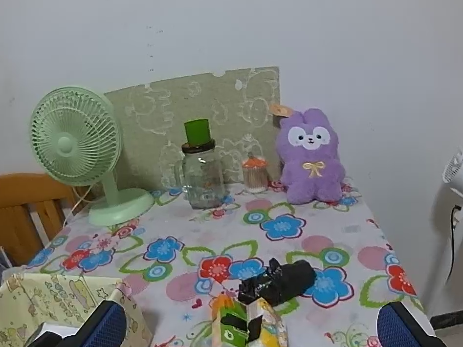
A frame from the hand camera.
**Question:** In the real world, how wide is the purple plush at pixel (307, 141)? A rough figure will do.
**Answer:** 12 cm

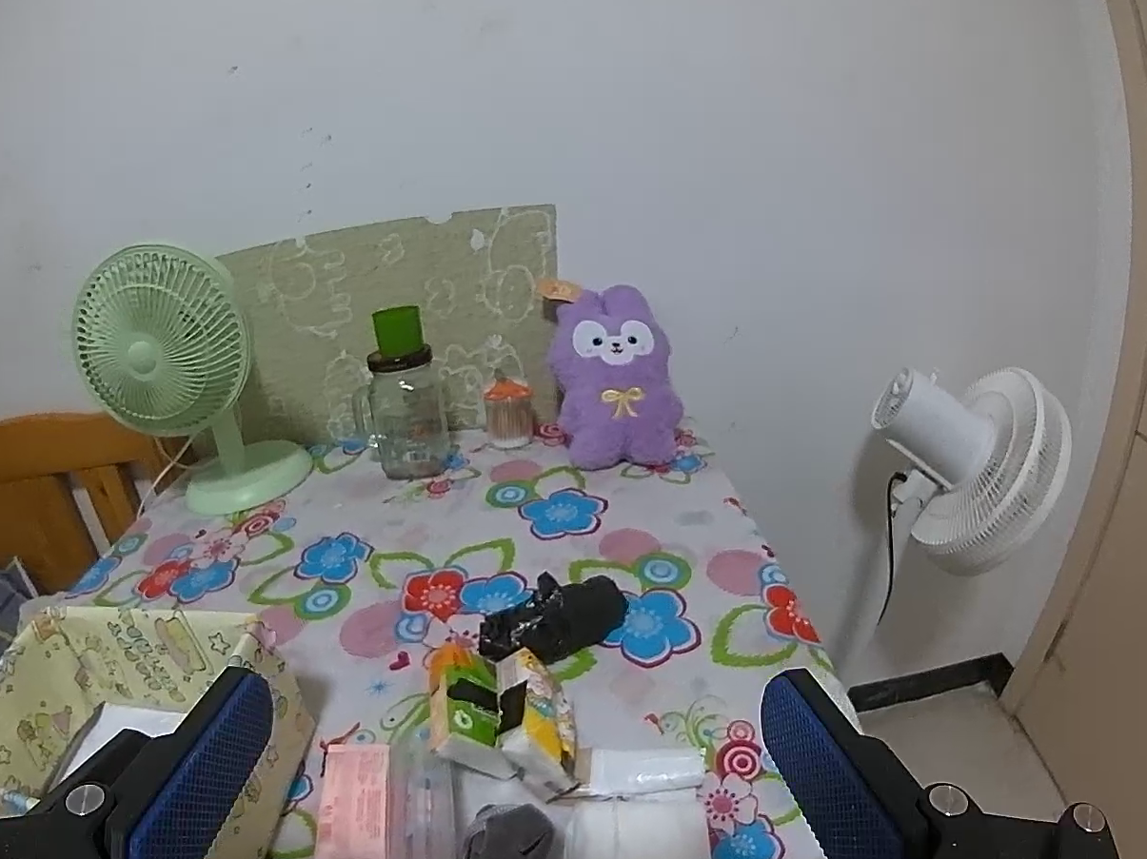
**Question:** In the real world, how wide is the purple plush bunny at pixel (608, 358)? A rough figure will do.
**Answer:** 12 cm

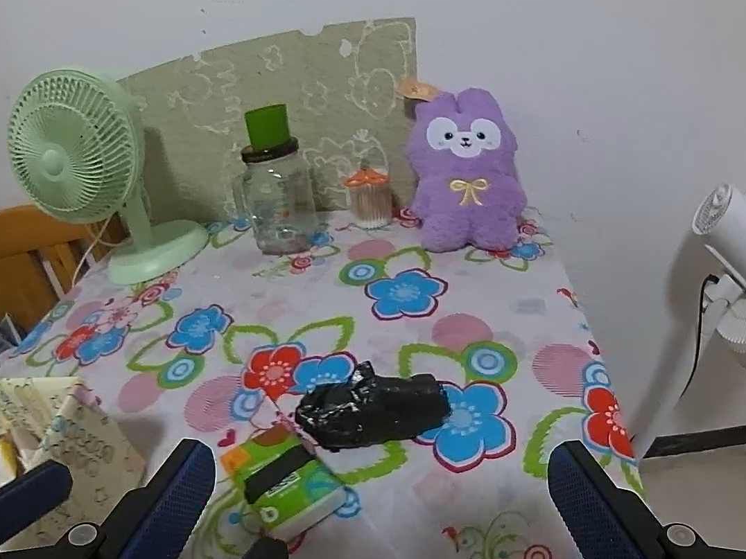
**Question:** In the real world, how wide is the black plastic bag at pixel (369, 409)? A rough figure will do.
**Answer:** 6 cm

